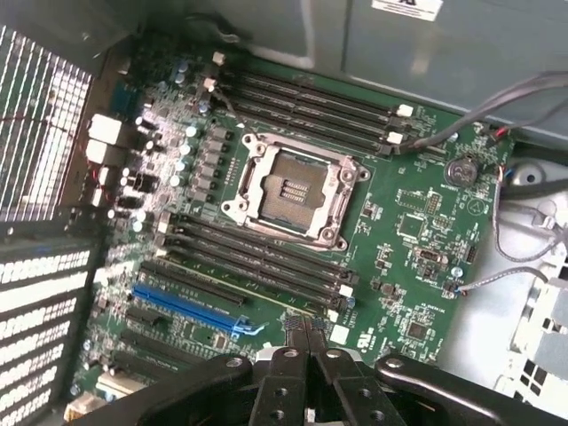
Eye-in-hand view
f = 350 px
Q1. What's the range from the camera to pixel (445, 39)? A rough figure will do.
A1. It's roughly 18 cm from the lens.

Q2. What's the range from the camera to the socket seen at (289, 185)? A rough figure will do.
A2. It's roughly 27 cm from the lens.

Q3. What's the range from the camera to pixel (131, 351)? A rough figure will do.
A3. It's roughly 29 cm from the lens.

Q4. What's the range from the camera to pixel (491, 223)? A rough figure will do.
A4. It's roughly 26 cm from the lens.

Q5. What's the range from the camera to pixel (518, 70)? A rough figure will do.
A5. It's roughly 18 cm from the lens.

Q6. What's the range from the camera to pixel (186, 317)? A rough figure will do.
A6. It's roughly 29 cm from the lens.

